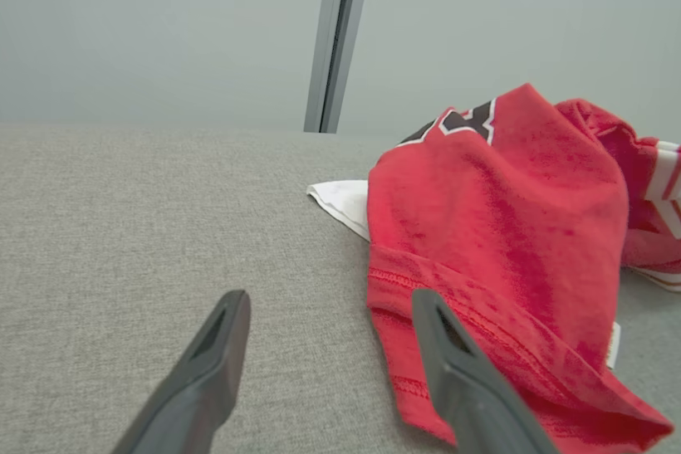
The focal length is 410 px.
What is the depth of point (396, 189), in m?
0.222
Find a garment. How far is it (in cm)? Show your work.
Position in the image: (497, 198)
Edge pixels: (367, 298), (619, 265)
Span in pixels = √((619 - 367)² + (298 - 265)²) = 254 px
True span ≈ 10.9 cm
Distance = focal length × true span / span in pixels = 410 × 10.9 / 254 = 17.6 cm
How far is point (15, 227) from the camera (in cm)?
21.1
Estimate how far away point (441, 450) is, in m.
0.164
